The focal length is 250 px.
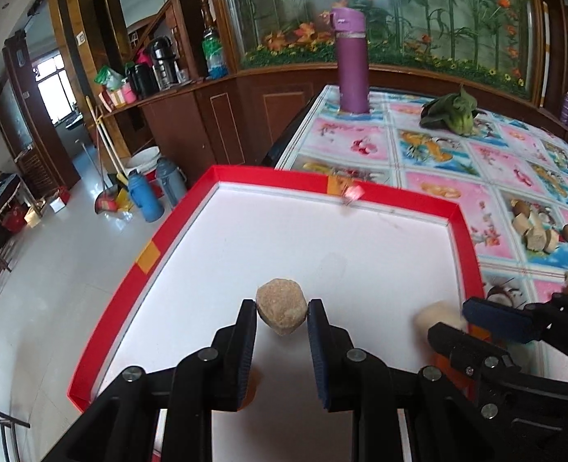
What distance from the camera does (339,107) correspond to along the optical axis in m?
0.48

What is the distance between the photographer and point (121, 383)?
0.06m

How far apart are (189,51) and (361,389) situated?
157.9 cm

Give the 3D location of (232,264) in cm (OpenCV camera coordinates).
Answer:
(-4.2, 2.7, 20.2)

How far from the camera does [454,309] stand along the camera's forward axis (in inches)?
6.15

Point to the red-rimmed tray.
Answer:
(406, 202)

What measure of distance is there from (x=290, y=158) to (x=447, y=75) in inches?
49.19

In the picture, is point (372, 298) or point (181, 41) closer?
point (372, 298)

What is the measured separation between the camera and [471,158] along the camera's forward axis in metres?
0.31

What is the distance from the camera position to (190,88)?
1123mm

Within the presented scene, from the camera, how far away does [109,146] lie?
149.6 centimetres

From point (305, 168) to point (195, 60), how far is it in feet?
4.37

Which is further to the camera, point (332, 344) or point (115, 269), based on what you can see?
point (115, 269)

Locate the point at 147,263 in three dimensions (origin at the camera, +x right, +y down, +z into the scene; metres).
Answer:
(-0.112, 0.026, 0.185)

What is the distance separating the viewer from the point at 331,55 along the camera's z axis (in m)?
1.05

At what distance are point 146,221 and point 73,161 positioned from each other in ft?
9.85

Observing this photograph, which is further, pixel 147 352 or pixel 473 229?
pixel 473 229

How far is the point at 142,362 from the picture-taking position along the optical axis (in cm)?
14.3
